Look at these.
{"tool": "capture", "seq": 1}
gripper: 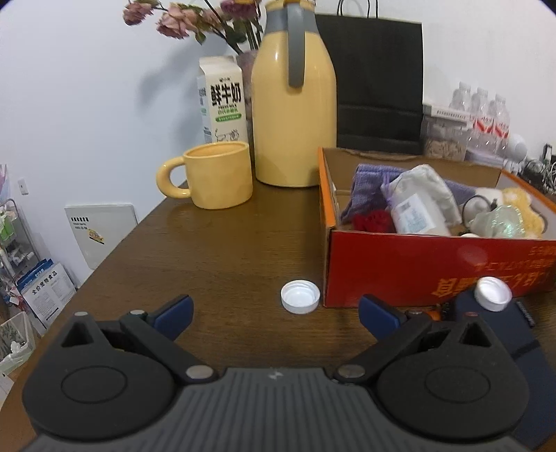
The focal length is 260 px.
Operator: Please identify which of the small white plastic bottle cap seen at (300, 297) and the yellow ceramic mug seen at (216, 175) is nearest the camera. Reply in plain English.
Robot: That would be the small white plastic bottle cap.
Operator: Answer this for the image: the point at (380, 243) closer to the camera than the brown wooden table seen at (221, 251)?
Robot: Yes.
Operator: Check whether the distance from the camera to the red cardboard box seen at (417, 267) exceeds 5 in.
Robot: Yes.
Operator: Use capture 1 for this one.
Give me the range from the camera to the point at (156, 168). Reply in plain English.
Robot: About 27.3 in from the camera.
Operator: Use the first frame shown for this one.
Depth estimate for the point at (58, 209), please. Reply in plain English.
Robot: 33.0 in or so.
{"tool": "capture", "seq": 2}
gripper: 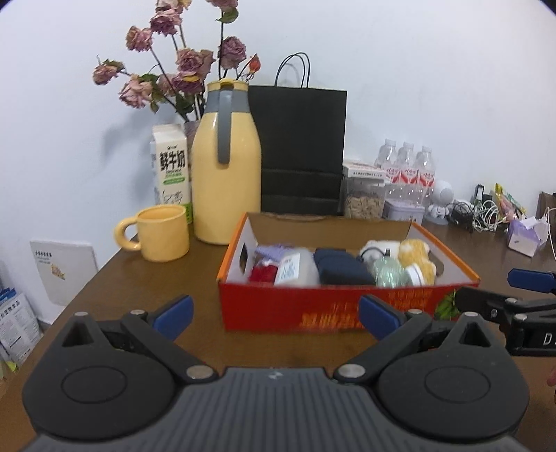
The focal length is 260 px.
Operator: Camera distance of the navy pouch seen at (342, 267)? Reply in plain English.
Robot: I'd estimate 12.2 in.
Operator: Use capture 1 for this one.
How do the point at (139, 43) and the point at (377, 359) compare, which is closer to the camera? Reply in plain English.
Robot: The point at (377, 359).
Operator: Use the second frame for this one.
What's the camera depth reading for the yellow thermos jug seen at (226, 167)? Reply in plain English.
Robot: About 17.0 in from the camera.
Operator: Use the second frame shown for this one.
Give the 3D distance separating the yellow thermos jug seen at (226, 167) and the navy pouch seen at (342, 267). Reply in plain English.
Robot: About 10.2 in.
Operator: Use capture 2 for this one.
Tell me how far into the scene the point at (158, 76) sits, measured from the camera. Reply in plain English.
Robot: Its depth is about 19.1 in.
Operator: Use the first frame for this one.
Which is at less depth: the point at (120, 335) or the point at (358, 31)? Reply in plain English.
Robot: The point at (120, 335) is closer.
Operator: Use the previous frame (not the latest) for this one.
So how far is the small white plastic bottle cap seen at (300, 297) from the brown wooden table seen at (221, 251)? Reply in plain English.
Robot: About 4.3 in, straight-line.
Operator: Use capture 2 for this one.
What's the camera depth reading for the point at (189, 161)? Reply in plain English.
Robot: About 21.4 in from the camera.
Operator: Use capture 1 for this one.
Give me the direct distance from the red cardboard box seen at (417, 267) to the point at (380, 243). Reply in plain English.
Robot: roughly 1.5 in
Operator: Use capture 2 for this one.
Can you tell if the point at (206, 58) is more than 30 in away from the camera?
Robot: No.
